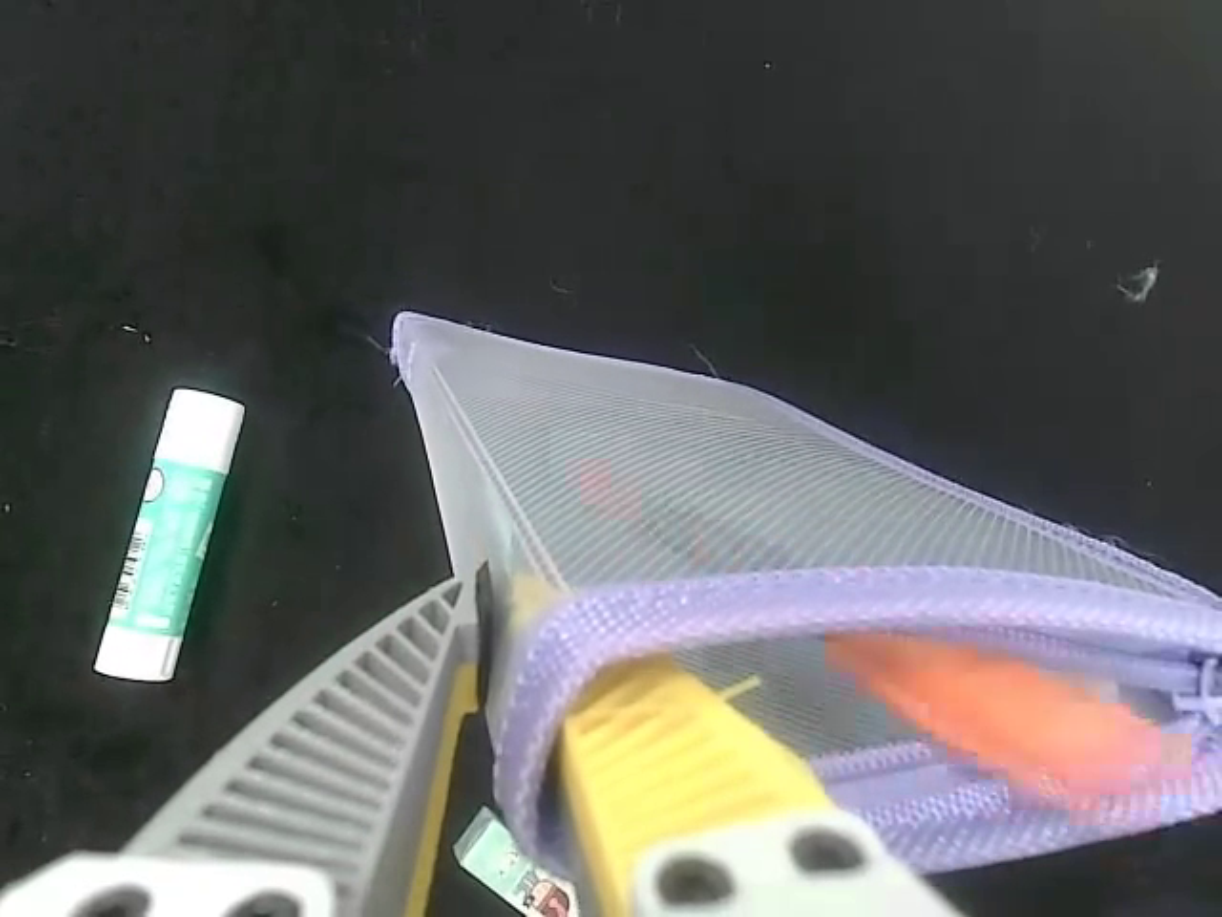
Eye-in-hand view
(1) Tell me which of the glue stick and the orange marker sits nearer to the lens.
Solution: The orange marker
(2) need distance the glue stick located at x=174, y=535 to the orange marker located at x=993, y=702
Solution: Roughly 21cm
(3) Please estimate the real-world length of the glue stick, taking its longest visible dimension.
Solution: Roughly 8cm
